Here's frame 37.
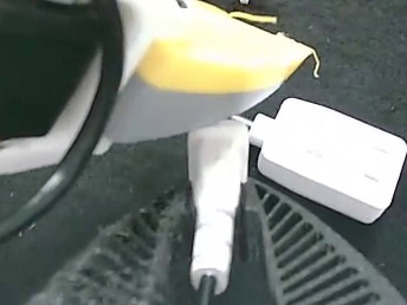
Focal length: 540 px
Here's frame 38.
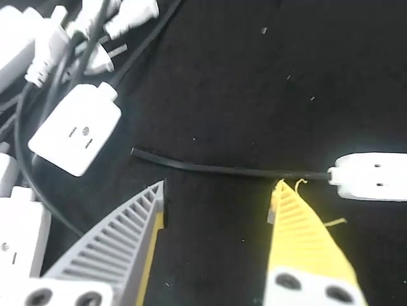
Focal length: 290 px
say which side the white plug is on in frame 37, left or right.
right

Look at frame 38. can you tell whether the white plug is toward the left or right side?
left

